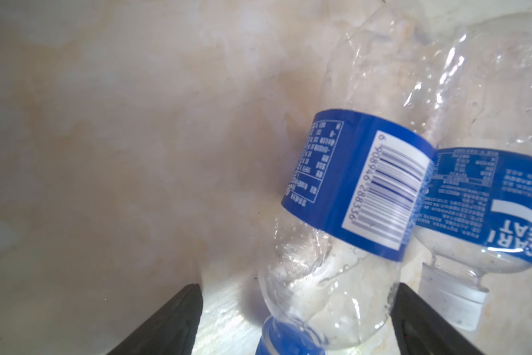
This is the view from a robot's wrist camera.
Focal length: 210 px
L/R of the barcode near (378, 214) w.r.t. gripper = Right.
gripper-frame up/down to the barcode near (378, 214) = Up: 46 millimeters.
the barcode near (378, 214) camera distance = 70 millimeters.
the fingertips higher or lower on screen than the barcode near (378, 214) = Lower.
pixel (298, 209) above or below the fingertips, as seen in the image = Above.
